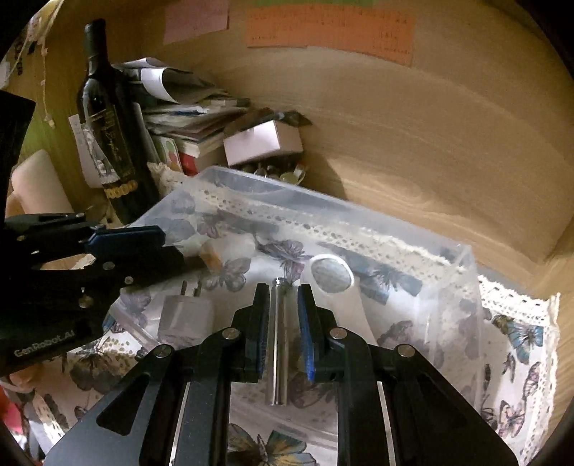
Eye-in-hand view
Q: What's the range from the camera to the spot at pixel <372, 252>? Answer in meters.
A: 0.224 meters.
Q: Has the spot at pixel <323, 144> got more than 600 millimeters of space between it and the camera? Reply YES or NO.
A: NO.
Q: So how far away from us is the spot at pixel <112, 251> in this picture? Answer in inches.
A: 4.4 inches.
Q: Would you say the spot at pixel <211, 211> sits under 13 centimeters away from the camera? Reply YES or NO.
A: NO.
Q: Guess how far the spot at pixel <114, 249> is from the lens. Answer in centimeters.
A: 11.2 centimeters.
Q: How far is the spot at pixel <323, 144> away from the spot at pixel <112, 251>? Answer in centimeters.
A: 25.8 centimeters.
